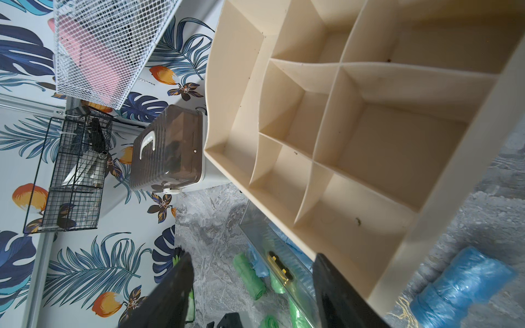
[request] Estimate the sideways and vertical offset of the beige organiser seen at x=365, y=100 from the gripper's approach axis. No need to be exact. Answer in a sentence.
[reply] To center the beige organiser seen at x=365, y=100 on the tool axis, the gripper moves 3 inches to the right and 3 inches up.
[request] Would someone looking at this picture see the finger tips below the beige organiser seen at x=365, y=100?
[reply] Yes.
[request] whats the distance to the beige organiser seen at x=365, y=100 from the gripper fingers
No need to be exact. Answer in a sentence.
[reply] Measured at the fingertips, my distance to the beige organiser is 5 inches.
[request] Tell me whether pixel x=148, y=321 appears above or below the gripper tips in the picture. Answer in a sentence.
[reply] Pixel x=148, y=321 appears below the gripper tips in the picture.
